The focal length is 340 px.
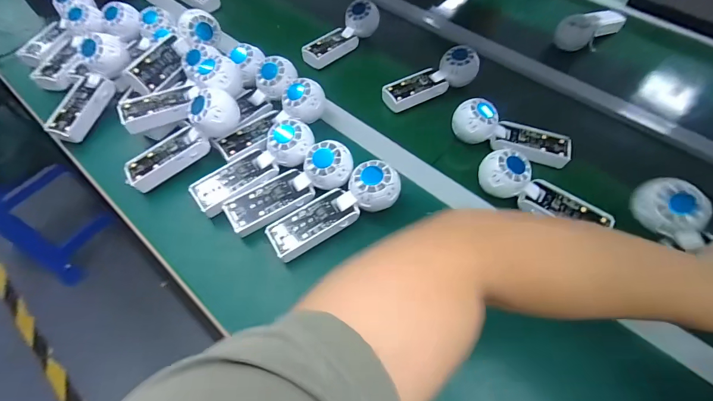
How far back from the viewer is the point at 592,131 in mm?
742

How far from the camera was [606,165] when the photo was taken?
707 millimetres

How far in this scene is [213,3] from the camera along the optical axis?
68.3 cm

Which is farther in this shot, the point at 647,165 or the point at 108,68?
the point at 647,165

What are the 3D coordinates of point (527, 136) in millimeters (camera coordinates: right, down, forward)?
(253, -95, 504)

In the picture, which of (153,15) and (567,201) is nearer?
(567,201)

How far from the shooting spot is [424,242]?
0.751 feet

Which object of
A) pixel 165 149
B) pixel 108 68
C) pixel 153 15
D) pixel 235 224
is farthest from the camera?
pixel 153 15

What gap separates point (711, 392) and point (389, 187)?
0.394m

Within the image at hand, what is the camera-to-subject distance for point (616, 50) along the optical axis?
1160mm

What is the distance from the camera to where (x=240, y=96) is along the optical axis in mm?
526

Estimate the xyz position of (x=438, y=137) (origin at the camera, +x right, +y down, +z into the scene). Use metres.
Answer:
(0.143, -0.110, 0.594)

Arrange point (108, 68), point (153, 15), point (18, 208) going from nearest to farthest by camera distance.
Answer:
point (108, 68) < point (153, 15) < point (18, 208)

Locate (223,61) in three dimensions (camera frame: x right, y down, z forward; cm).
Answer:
(-18.5, -19.3, 47.1)

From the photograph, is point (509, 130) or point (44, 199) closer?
point (509, 130)

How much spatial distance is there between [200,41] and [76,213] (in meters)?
1.005

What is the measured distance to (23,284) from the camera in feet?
3.752

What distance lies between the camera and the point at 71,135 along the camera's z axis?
1.607 feet

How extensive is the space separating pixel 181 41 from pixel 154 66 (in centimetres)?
6.3

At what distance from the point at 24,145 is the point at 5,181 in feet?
0.444

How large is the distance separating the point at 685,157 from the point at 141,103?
83.3cm

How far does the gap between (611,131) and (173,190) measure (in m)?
0.820

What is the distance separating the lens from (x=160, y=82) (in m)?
0.516
